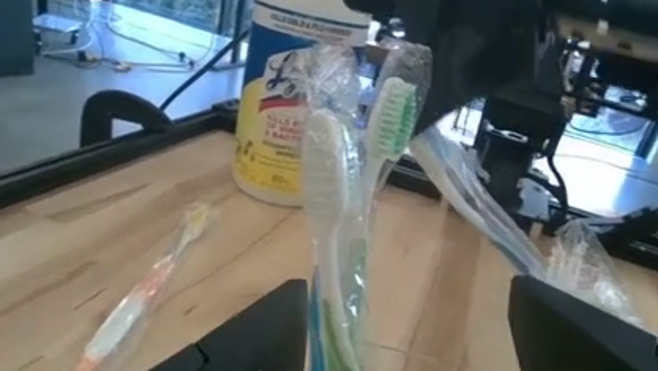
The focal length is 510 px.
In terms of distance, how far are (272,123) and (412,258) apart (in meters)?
0.179

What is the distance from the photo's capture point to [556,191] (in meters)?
0.596

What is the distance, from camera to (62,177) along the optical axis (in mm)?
461

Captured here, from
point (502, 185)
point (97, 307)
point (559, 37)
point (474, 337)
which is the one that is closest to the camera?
point (559, 37)

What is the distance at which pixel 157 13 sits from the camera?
16.494ft

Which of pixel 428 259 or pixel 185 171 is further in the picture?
pixel 185 171

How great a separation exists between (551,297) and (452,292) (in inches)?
13.66

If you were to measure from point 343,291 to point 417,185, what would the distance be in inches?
18.93

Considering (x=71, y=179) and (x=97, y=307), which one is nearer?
(x=97, y=307)

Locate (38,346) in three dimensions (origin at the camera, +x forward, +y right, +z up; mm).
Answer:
(291, -160, -89)

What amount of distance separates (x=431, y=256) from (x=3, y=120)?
2.841 m

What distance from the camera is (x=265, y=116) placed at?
0.480m

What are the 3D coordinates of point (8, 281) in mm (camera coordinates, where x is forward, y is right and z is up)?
(337, -203, -62)

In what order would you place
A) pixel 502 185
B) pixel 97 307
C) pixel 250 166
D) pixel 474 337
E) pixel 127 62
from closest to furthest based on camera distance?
pixel 97 307 < pixel 474 337 < pixel 250 166 < pixel 502 185 < pixel 127 62

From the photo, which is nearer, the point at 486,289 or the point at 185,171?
the point at 486,289

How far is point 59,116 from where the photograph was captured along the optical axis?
2.918 meters

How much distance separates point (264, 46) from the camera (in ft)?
1.521

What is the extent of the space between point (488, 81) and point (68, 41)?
4354 mm

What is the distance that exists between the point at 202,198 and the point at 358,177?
0.373 meters

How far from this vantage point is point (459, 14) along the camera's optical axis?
23.2 cm

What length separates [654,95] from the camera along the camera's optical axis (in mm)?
213

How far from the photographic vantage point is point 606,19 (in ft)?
0.661

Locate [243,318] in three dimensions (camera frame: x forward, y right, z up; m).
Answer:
(0.084, -0.014, -0.022)
